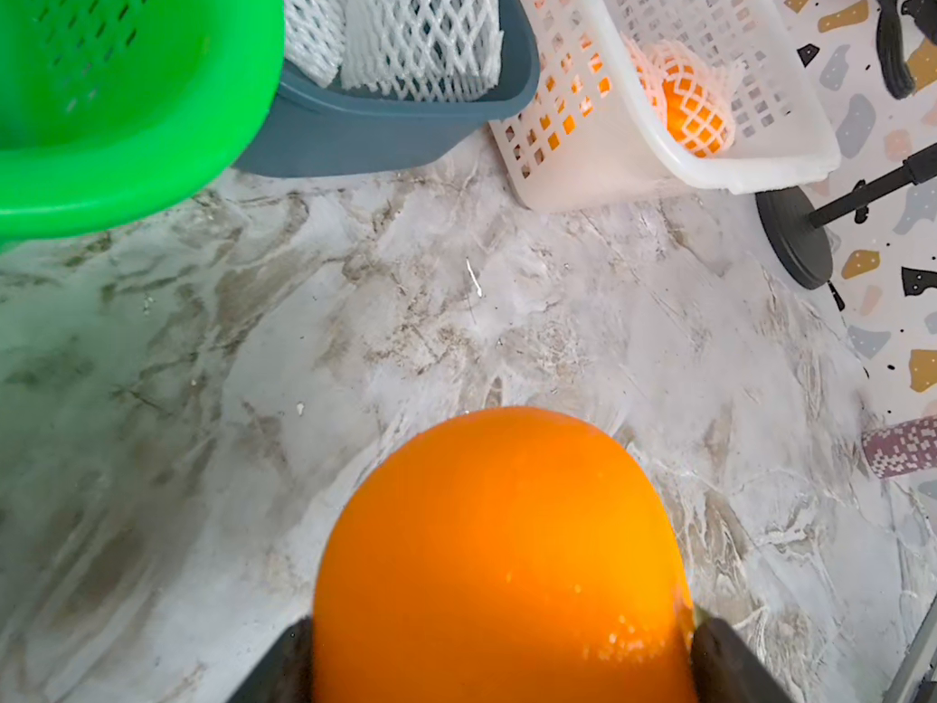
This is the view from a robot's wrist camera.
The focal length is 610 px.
(1) Q: in the gripper's frame, how should the end effector translate to align with the netted orange at pixel (x=692, y=105)?
1. 11.3 cm to the left, then 2.6 cm down 2. 11.3 cm to the right, then 2.6 cm down 3. 11.3 cm to the right, then 2.6 cm up 4. 11.3 cm to the left, then 2.6 cm up
Solution: 3
(2) What is the depth value of the netted orange at pixel (x=692, y=105)?
1. 53.7 cm 2. 16.1 cm 3. 24.0 cm 4. 35.9 cm
Solution: 4
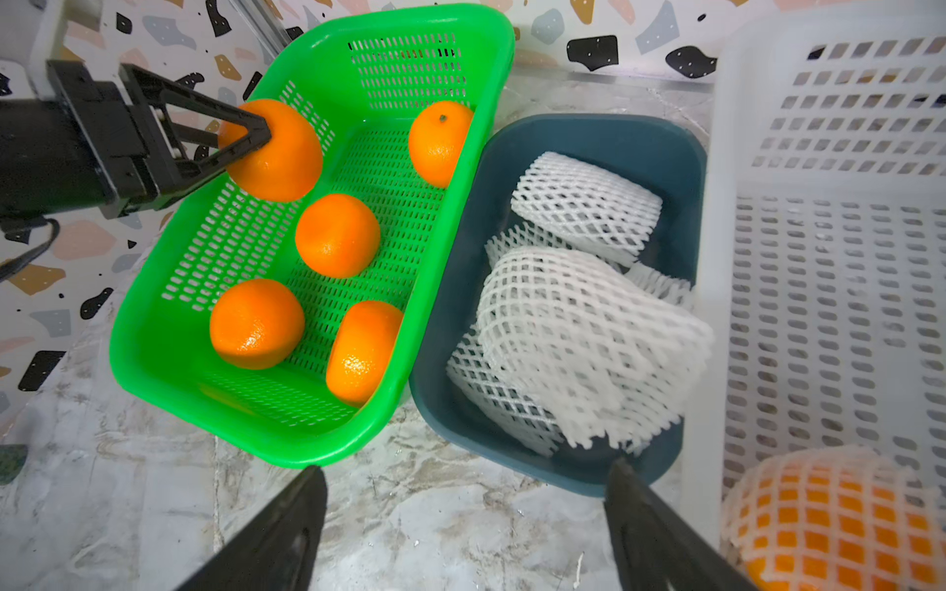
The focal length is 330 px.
(3) Q: in the gripper's frame, how should the end effector translate to align with the netted orange at pixel (x=830, y=516)?
1. 15.4 cm to the left, then 5.4 cm down 2. 15.4 cm to the right, then 5.4 cm up 3. 15.4 cm to the left, then 5.4 cm up 4. 15.4 cm to the right, then 5.4 cm down
Solution: 4
(4) What is the depth value of the oranges at pixel (x=254, y=321)?
1. 12.8 cm 2. 27.7 cm 3. 5.9 cm
Solution: 2
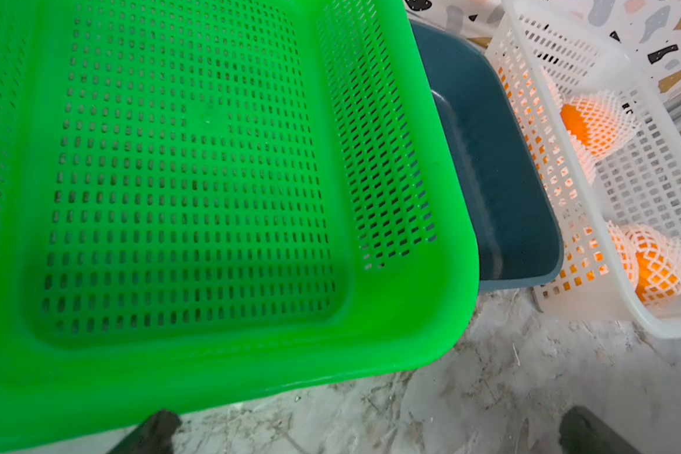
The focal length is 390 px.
(5) What is the depth value of the green basket at pixel (x=174, y=391)?
1. 14.2 cm 2. 7.4 cm
Solution: 1
